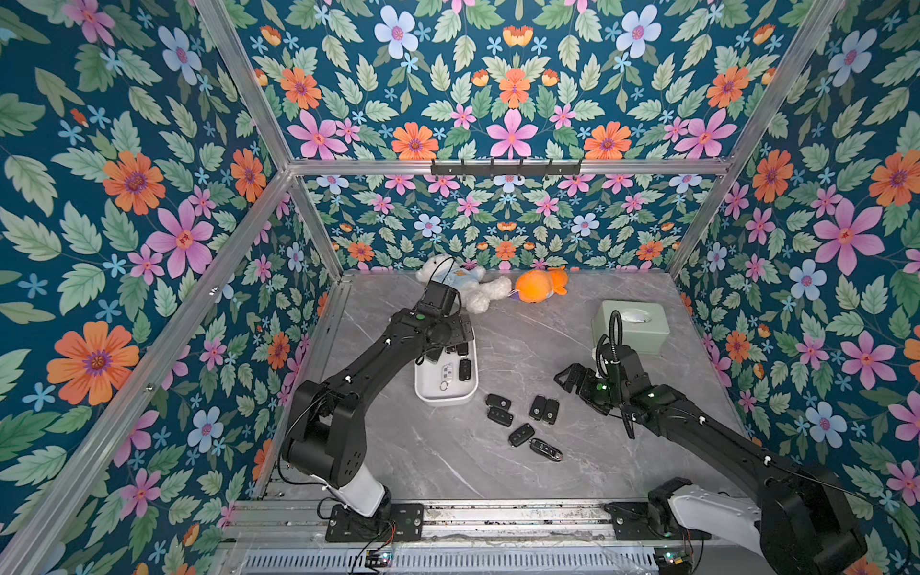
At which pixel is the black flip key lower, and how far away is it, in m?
(524, 433), 0.860 m
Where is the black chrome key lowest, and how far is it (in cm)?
(546, 450), 83.2 cm
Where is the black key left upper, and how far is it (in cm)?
(491, 399), 92.1 cm
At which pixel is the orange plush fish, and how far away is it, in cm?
(531, 285), 108.7 cm
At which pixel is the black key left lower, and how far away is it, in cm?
(501, 416), 88.7 cm
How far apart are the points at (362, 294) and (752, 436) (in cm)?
119.5
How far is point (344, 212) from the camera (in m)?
1.077
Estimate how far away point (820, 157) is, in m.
0.716
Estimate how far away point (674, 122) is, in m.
0.873
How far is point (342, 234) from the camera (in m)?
1.144
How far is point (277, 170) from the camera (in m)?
0.928
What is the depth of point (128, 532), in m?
0.557
